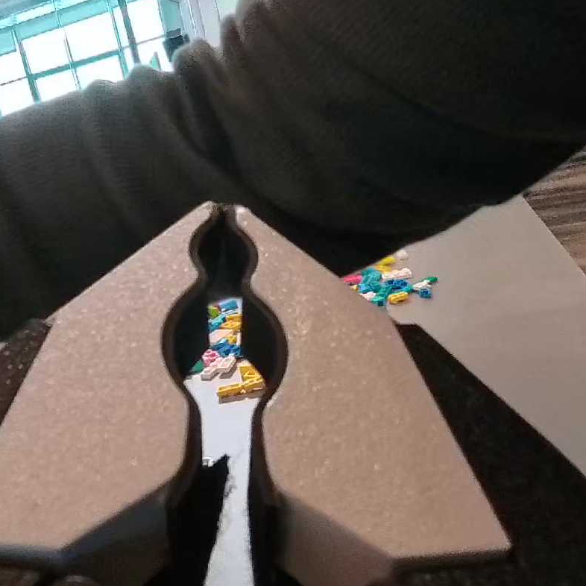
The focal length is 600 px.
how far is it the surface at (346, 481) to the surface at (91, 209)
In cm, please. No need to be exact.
17 cm
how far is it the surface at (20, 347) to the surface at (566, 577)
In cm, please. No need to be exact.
7 cm
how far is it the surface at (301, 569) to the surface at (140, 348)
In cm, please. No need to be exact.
4 cm
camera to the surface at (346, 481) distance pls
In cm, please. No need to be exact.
7 cm
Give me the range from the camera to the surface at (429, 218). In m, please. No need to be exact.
0.22 m
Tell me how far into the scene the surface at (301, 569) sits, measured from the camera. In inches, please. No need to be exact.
3 in
